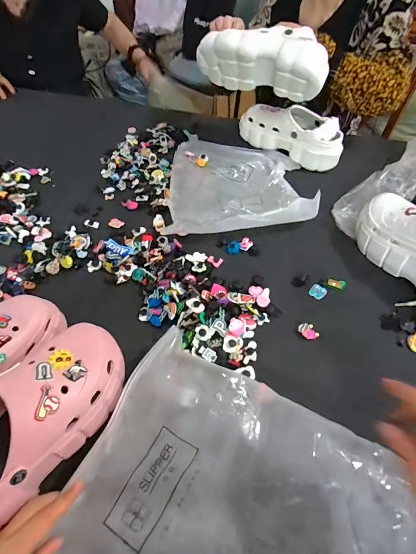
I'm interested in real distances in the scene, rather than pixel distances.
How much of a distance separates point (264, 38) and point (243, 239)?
1.319 feet

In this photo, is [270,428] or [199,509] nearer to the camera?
[199,509]

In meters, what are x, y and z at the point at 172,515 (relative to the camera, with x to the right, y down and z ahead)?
(-0.038, 0.261, 0.343)

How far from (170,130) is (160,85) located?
1.744 ft

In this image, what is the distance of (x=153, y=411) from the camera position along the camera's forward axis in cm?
39.6

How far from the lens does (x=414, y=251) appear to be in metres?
0.49

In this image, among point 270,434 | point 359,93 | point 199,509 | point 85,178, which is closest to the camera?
point 199,509

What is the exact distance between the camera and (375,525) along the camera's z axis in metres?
0.33

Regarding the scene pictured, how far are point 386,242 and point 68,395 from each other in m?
0.52

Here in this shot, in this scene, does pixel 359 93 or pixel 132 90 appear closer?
pixel 359 93

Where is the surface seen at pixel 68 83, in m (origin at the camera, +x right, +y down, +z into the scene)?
(-0.537, -0.747, 1.209)

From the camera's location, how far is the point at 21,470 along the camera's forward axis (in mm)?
320

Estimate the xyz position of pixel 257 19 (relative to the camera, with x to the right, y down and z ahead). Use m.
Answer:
(0.139, -0.724, 0.881)

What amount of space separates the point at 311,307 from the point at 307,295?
0.076 ft

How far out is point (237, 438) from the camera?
15.04 inches

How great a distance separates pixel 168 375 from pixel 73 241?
1.123 ft

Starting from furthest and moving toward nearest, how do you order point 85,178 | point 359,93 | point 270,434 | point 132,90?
point 132,90
point 85,178
point 359,93
point 270,434

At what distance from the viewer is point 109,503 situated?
354 millimetres

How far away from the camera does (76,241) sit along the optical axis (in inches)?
23.74

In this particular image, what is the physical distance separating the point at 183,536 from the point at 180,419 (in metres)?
0.12

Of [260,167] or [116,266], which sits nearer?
[116,266]

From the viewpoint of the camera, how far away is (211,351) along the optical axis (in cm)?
45.1

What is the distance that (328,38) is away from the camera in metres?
0.65
